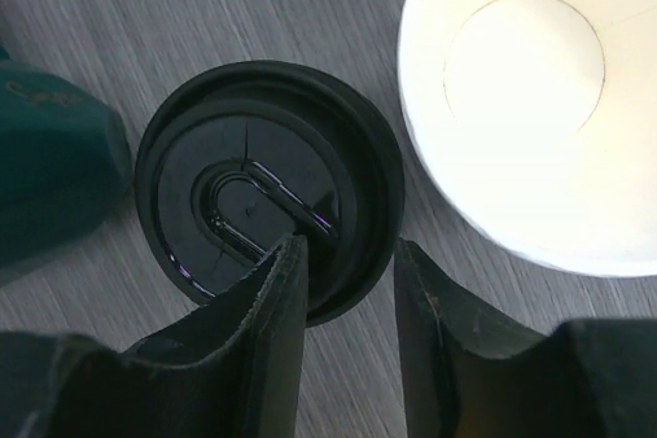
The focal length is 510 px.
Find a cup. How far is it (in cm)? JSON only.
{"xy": [586, 49], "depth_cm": 19.3}
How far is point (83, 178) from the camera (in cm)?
17.6
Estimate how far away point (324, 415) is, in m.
0.234
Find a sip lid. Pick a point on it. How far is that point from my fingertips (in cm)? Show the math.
Where the fingertips would meet: pixel (349, 247), depth ~ 14.9 cm
Sip lid: pixel (263, 150), depth ~ 14.3 cm
Forward = object depth - fingertip depth = 14.3 - 14.9 = -0.6 cm
Right of the fingertips ~ -2.4 cm
Down from the fingertips ~ -2.8 cm
Distance = sqrt(forward**2 + right**2 + down**2) = sqrt((-0.6)**2 + (-2.4)**2 + (-2.8)**2) = 3.7 cm
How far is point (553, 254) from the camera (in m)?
0.102
